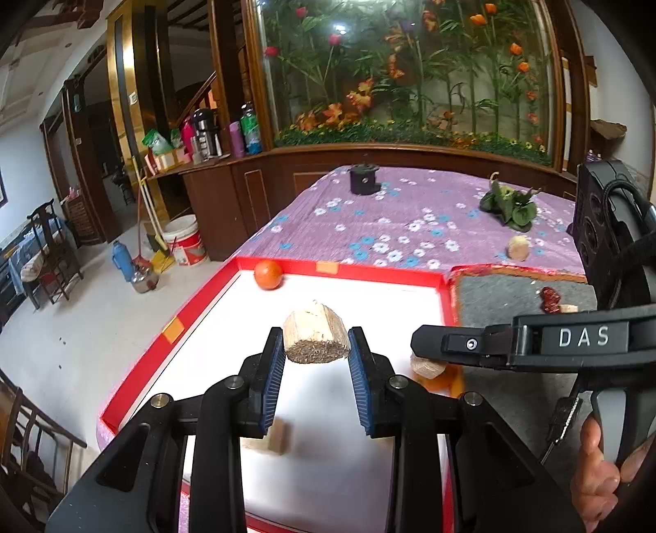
Camera distance of the point at (225, 122)?
1.32 meters.
From where the camera is, is the point at (259, 182) the more distant one compared to the point at (120, 278)?
No.
How far into the scene is the point at (197, 303), counting from the camera?
0.26 meters.
